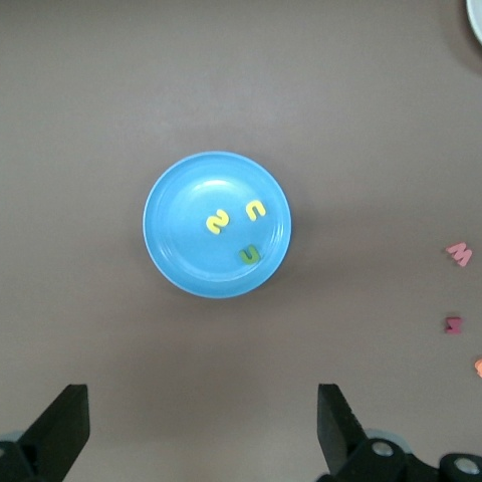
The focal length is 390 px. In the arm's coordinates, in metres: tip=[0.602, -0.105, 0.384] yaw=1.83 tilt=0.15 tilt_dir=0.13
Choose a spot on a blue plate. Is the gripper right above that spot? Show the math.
Blue plate: at (216, 213)
Spot straight below the gripper: (226, 224)
Error right in the image: about -0.014 m
Error up in the image: about 0.015 m
Image right, in the arm's axes = (cos(yaw), sin(yaw)) = (cos(1.83), sin(1.83)) = (-0.256, 0.967)
Image up, in the arm's axes = (-sin(yaw), cos(yaw)) = (-0.967, -0.256)
Move = error right * image right + error up * image up = -0.014 * (-0.256, 0.967) + 0.015 * (-0.967, -0.256) = (-0.011, -0.017) m
Target = tip + move = (0.602, -0.105) + (-0.011, -0.017) = (0.591, -0.122) m
Length of the move = sqrt((-0.011)^2 + (-0.017)^2) = 0.02025 m
Lined up (within 0.02 m)? 0.02025 >= 0.02, so no
